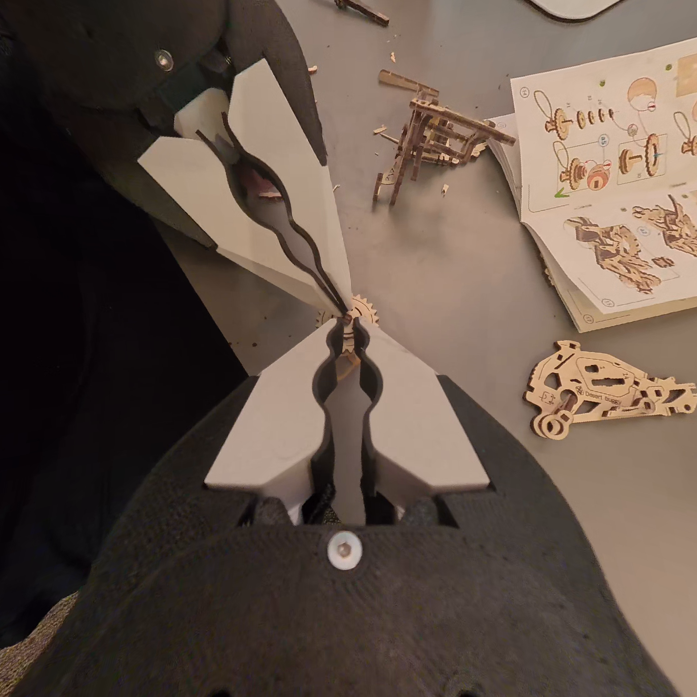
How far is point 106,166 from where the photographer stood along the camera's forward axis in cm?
11.1

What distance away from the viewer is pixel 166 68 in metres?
0.104

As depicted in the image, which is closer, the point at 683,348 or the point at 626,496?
the point at 626,496

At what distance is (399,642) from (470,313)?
0.590 ft

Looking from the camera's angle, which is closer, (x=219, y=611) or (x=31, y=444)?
(x=219, y=611)

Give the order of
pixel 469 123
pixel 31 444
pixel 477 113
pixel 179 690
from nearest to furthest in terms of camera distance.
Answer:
1. pixel 179 690
2. pixel 469 123
3. pixel 31 444
4. pixel 477 113

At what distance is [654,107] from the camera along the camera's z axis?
198 millimetres

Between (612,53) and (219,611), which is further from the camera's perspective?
(612,53)

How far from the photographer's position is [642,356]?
0.179 m

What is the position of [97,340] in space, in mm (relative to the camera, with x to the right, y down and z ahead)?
(-183, -6, 213)

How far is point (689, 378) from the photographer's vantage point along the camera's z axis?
0.573ft

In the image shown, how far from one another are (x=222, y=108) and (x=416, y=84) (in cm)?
19.9

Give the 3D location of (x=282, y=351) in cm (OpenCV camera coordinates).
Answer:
(-4.3, 0.2, 19.0)

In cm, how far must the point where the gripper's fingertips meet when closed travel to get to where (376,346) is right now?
4.7

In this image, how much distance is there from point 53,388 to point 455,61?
0.401 meters

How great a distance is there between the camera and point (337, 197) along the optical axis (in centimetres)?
22.1

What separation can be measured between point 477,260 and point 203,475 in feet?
0.668

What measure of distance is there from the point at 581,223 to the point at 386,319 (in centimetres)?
14.7

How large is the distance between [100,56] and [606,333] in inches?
10.87

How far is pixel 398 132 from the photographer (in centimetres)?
23.5

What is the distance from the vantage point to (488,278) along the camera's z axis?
0.198m

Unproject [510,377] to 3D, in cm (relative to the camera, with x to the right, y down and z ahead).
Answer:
(9.9, 1.8, 17.9)

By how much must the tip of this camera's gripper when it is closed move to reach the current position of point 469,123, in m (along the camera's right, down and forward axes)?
(0.064, -0.105, 0.004)

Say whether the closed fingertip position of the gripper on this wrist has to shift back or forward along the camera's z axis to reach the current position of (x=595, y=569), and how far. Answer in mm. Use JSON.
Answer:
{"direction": "back", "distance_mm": 101}

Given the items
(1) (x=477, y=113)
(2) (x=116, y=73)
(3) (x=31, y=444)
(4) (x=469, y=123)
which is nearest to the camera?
(2) (x=116, y=73)

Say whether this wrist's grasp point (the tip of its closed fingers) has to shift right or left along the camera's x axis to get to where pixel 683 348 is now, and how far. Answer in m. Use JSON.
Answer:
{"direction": "right", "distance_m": 0.205}

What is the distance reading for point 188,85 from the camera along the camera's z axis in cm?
11.3
